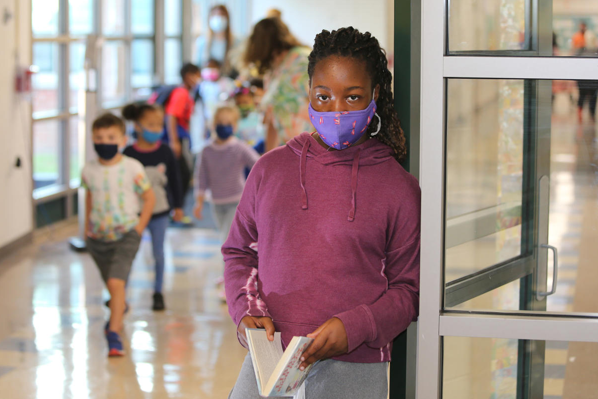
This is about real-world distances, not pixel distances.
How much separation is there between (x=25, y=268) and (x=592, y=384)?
7.47m

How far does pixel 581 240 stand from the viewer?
10.8 ft

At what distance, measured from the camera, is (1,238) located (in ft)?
35.3

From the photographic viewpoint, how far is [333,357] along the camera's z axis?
11.0ft

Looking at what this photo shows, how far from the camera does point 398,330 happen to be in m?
3.28

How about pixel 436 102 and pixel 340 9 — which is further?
pixel 340 9

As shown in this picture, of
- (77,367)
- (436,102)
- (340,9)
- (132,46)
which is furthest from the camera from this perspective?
(340,9)

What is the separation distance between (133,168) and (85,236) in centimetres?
44

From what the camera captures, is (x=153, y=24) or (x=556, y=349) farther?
(x=153, y=24)

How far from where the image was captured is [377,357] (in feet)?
11.1

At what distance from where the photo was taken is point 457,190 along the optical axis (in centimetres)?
324

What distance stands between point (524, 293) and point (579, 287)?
0.42ft

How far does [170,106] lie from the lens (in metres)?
13.9

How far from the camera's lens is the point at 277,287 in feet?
11.0

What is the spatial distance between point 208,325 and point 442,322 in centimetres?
515

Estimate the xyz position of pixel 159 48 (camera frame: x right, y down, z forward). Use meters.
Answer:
(-1.88, -2.03, 19.63)

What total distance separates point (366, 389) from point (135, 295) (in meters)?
6.14

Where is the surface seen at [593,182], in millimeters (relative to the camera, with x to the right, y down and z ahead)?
(637, -37, 3154)

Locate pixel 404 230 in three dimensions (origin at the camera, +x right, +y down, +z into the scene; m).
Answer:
(0.24, 0.07, 3.27)

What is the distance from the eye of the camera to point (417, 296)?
130 inches

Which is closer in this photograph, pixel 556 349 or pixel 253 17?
pixel 556 349

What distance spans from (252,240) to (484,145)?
0.61m

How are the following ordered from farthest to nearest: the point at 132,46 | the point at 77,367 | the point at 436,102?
the point at 132,46, the point at 77,367, the point at 436,102
